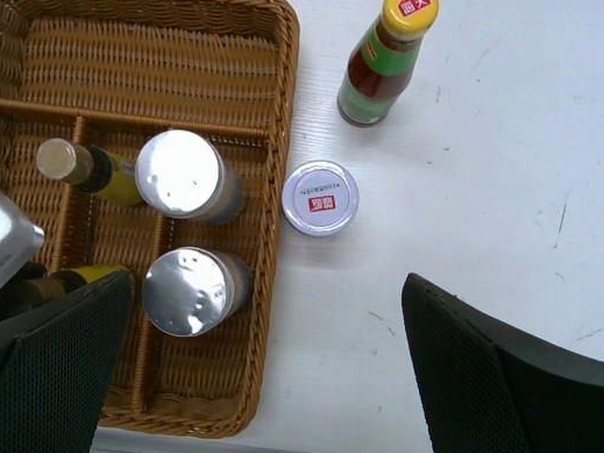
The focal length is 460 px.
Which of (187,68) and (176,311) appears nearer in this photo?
(176,311)

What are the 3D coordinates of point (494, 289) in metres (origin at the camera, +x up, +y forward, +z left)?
(-0.062, 0.456, -0.190)

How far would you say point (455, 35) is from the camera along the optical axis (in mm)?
467

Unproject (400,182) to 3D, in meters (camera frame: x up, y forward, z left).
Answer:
(0.044, 0.460, -0.098)

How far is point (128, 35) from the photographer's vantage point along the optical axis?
456 millimetres

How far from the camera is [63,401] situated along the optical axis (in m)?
0.103

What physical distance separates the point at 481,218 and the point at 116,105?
383 millimetres

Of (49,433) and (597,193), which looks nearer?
(49,433)

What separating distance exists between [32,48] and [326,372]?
442mm

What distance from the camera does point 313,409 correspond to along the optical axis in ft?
1.476

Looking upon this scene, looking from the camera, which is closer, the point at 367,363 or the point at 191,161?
the point at 191,161

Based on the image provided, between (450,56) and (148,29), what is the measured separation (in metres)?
0.307

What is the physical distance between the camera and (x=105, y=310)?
0.127m

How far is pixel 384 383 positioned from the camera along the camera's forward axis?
0.452 metres

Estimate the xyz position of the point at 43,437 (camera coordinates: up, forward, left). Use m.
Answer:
(-0.045, 0.095, 0.056)

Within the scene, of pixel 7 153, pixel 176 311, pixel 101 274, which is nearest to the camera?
pixel 176 311

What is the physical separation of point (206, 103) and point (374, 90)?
7.08 inches

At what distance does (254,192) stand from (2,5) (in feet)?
0.955

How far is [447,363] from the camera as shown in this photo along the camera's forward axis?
109mm

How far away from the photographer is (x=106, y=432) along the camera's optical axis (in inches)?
17.52

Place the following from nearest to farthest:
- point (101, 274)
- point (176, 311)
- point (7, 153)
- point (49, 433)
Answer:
point (49, 433), point (176, 311), point (101, 274), point (7, 153)

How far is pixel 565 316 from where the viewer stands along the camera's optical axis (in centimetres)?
45.6

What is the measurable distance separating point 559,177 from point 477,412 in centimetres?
43.9
